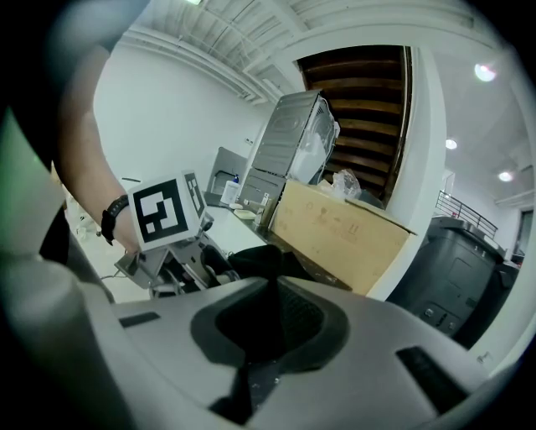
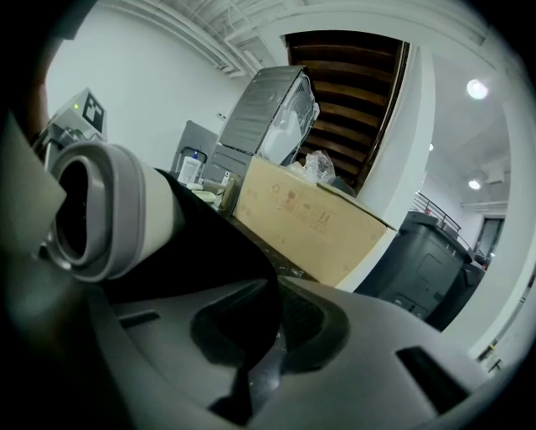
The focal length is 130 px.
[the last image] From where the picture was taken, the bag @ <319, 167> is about 496 millimetres away.
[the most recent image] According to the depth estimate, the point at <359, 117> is 1148 millimetres from the camera.
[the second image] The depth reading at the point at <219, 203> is 515 millimetres.
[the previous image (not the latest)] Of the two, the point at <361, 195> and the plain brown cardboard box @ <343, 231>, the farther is the point at <361, 195>.
